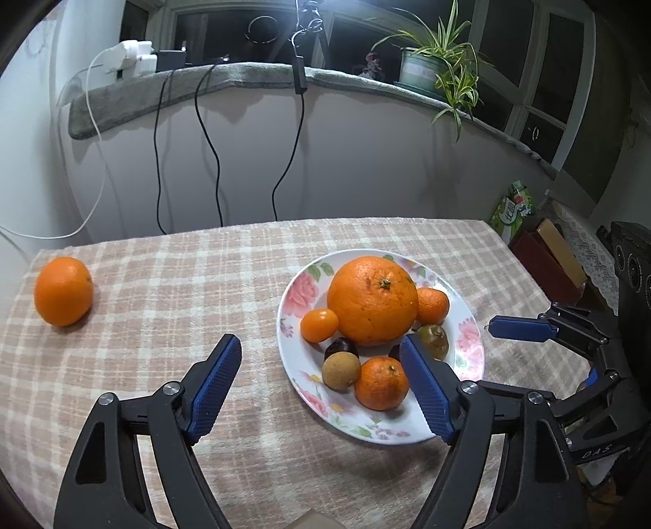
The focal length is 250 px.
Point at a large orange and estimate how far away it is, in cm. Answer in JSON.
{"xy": [371, 294], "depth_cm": 17.0}
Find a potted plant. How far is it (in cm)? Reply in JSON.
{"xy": [428, 68], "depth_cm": 38.1}
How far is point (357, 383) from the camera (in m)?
0.153
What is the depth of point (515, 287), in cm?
30.4
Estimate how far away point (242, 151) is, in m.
0.389
